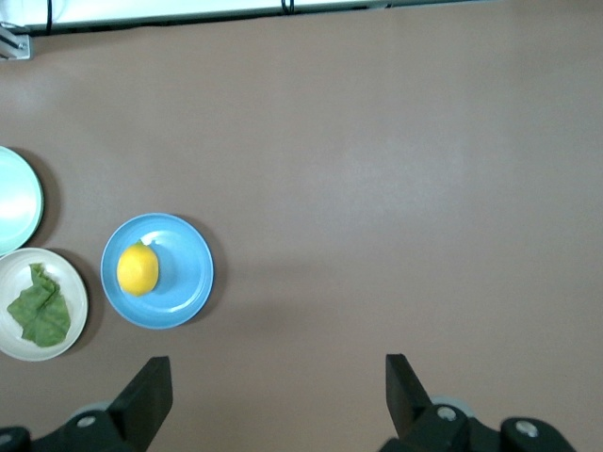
(1) Would the centre of the photo get closer to the lemon if the lemon were nudged slightly leftward?
Solution: no
(2) If I'm setting the blue plate @ (181, 292) down, will it need less room than the lemon?
Solution: no
(3) Which would hide a larger part of the camera image when carried close to the lens, the lemon or the blue plate @ (181, 292)?
Solution: the blue plate
